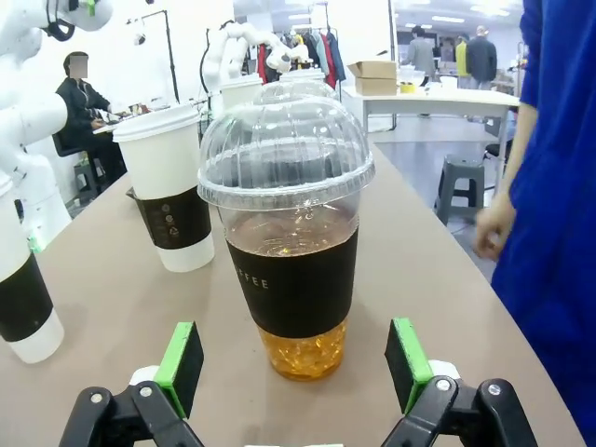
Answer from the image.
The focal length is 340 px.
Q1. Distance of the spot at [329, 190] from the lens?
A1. It's about 138 mm away.

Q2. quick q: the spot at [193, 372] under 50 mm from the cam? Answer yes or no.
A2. no

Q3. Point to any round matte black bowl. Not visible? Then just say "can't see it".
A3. can't see it

